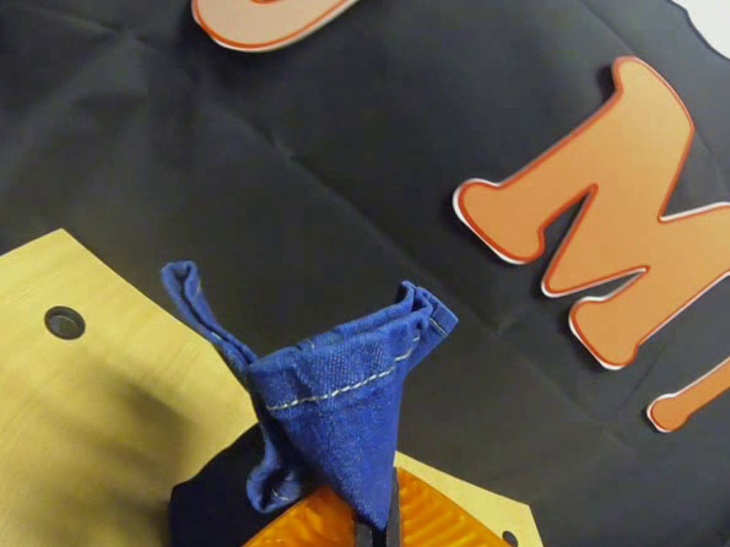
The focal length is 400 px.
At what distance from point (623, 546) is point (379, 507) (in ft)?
3.976

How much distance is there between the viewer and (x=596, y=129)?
0.339m

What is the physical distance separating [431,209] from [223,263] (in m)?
0.276

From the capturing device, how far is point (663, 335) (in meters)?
0.455

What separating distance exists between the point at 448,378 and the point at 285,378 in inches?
20.40

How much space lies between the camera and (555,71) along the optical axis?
1.046ft

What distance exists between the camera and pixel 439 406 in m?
0.596

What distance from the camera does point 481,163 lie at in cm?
38.7

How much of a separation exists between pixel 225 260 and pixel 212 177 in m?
0.127

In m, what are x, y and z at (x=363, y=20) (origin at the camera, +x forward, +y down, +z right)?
(0.316, -0.289, -0.005)

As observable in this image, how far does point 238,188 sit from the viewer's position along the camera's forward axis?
0.434 meters

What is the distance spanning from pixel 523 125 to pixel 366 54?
0.587 ft

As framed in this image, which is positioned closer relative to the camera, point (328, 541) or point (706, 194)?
point (328, 541)

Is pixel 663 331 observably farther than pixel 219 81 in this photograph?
Yes

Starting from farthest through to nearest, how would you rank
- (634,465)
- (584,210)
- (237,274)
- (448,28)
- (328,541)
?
(634,465) > (237,274) > (584,210) > (448,28) > (328,541)

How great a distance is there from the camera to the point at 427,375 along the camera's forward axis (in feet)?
1.842

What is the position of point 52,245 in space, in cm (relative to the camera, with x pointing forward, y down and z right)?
(46.2, -6.1, -48.0)

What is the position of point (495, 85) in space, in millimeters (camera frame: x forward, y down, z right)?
(340, -219, 127)

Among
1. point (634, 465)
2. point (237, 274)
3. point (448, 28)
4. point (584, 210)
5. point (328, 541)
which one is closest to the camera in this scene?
point (328, 541)

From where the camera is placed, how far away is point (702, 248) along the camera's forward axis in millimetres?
377

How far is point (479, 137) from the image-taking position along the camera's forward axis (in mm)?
373

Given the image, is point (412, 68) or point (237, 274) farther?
point (237, 274)

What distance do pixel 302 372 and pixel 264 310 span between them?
46.9 centimetres
